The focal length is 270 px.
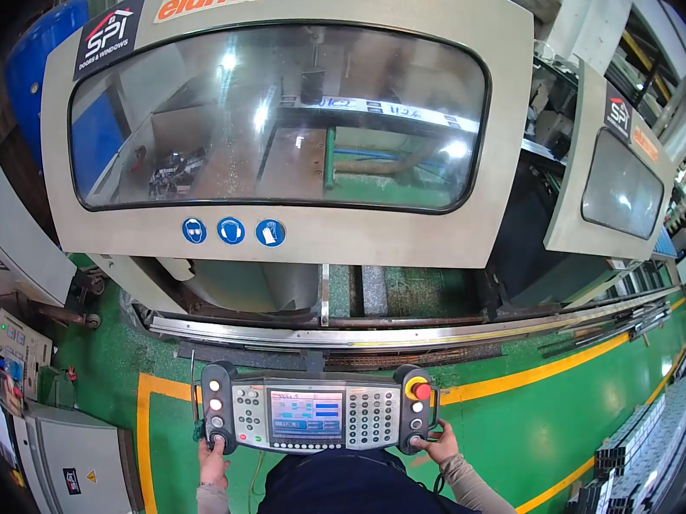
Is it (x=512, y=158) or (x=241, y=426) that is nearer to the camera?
(x=512, y=158)

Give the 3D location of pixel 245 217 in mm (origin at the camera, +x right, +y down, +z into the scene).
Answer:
(-146, -59, 374)

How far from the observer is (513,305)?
3.682 ft

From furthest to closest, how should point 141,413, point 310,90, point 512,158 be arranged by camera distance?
1. point 141,413
2. point 310,90
3. point 512,158

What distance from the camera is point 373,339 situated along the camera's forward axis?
3.493 feet

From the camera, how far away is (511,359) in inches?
60.21

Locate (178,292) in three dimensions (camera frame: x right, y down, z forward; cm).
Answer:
(-72.1, 15.0, 98.6)

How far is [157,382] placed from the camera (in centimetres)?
128.5

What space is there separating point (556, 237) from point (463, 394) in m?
1.319

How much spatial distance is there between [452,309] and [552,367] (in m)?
0.976

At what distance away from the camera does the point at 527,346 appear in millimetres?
1619

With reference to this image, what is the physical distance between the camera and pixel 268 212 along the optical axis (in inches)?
14.70

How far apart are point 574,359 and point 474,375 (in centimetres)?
111.7

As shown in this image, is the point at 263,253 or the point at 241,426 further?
the point at 241,426

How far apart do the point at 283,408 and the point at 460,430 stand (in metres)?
1.377

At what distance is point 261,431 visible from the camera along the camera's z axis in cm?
49.0

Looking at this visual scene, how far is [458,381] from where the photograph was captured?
1442mm

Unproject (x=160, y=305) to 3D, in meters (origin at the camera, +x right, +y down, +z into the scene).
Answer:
(-0.750, 0.196, 0.882)

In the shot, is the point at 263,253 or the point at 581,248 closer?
the point at 263,253

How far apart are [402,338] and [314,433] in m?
0.658

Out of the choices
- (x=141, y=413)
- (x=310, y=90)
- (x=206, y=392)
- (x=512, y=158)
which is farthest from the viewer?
(x=141, y=413)

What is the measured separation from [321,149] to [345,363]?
103.9cm

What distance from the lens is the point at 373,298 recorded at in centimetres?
154.1
